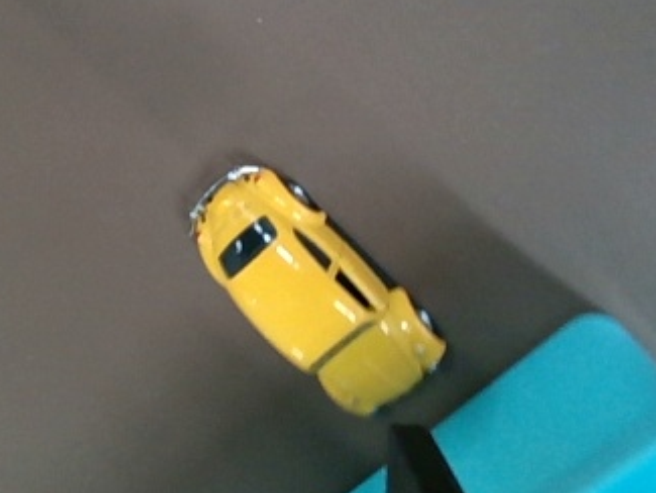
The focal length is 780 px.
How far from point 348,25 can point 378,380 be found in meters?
0.133

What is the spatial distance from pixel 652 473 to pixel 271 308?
0.533ft

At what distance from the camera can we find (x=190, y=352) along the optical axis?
33.2 centimetres

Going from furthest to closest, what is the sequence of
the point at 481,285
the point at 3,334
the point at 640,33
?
the point at 3,334
the point at 481,285
the point at 640,33

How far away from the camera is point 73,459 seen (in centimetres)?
35.3

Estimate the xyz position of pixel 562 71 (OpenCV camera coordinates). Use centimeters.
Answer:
(8.2, -6.3, 28.6)

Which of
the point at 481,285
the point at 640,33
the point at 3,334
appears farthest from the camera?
the point at 3,334

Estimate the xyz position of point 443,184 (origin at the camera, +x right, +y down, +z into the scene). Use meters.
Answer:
(0.042, -0.024, 0.302)

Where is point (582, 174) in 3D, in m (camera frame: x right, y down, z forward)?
(0.091, -0.027, 0.297)

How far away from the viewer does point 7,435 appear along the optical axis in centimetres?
35.2

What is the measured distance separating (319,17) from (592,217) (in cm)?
12.4

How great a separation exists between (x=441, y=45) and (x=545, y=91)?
0.134ft

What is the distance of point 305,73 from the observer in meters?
0.291

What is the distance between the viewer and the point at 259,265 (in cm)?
29.3

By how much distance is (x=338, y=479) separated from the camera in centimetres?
34.6

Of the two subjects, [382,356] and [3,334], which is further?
[3,334]

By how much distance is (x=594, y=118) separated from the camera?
29.1 cm

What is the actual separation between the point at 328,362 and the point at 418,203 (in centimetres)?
6.9

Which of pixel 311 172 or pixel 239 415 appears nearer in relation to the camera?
pixel 311 172

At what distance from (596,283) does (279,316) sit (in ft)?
0.390

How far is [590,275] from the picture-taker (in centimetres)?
31.0

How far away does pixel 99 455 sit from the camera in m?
0.351
